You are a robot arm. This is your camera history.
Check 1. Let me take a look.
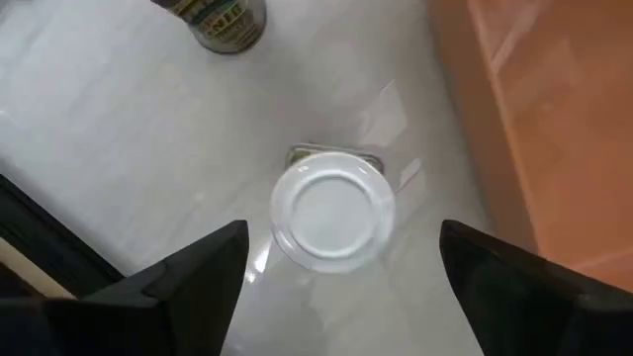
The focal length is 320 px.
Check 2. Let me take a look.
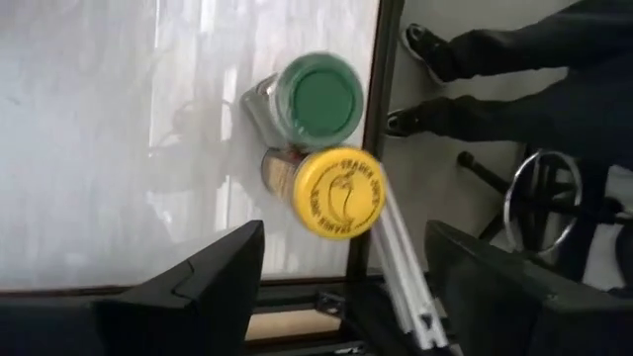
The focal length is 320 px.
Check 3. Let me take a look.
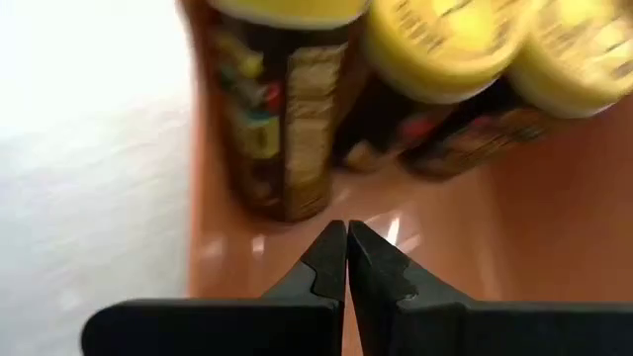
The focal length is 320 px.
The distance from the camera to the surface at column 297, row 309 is 3.4 cm.
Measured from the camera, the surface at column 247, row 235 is 17.1 cm away.
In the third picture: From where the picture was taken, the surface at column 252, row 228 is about 17.4 cm away.
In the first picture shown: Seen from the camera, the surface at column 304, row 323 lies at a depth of 24.7 cm.
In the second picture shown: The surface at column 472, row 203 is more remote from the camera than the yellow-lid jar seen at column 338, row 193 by 136.6 cm.
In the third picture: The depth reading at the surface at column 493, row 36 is 10.1 cm.
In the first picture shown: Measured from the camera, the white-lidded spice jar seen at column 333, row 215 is 11.3 cm away.
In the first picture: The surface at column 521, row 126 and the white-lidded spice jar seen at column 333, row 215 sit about 17.3 cm from each other.
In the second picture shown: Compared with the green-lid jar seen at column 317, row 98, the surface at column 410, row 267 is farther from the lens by 10.3 cm.
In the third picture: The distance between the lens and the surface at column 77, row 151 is 17.6 cm.
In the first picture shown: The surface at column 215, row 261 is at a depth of 7.7 cm.
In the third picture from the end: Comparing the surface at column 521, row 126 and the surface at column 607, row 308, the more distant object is the surface at column 521, row 126.
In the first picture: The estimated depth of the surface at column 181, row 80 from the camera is 21.7 cm.
